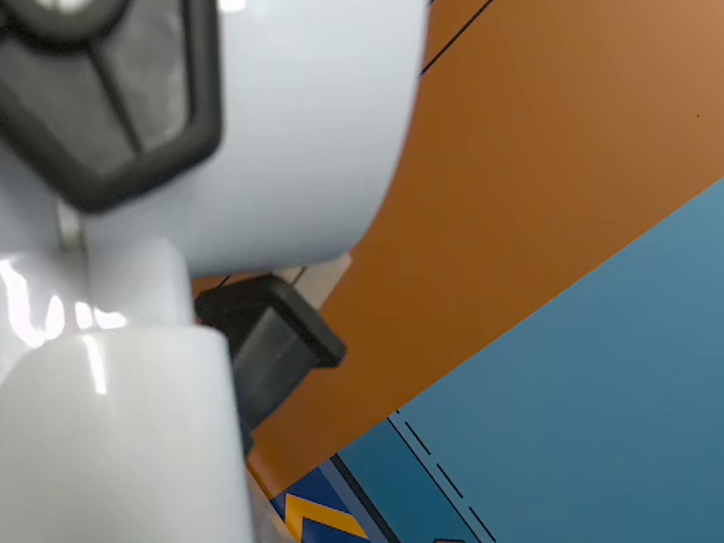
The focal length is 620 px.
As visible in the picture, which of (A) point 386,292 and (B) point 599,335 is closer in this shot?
(B) point 599,335

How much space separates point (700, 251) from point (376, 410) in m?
0.266

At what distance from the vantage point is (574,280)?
1.851 ft

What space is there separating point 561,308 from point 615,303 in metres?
0.035

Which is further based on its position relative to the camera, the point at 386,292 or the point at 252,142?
the point at 386,292

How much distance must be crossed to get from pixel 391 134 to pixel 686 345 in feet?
1.746

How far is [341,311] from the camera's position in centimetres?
61.7

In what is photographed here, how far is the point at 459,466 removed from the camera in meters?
0.597

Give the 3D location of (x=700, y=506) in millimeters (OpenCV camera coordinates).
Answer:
(245, 172, 551)

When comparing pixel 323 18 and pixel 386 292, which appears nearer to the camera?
pixel 323 18

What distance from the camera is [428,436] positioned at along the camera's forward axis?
603mm

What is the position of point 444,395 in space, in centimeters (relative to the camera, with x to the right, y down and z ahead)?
(6.8, 10.6, 59.6)

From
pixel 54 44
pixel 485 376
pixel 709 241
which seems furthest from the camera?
pixel 485 376

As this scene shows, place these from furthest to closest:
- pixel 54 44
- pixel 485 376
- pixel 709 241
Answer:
pixel 485 376, pixel 709 241, pixel 54 44

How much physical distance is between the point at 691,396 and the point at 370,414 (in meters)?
0.240

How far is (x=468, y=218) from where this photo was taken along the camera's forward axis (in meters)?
0.581

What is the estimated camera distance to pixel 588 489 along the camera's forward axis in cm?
57.0

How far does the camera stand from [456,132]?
0.580 m

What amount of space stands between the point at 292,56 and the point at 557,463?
565 mm

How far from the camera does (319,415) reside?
63.0 centimetres

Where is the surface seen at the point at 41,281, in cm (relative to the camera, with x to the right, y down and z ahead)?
(-3.2, 0.0, 5.7)

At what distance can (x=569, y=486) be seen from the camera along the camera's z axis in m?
0.574
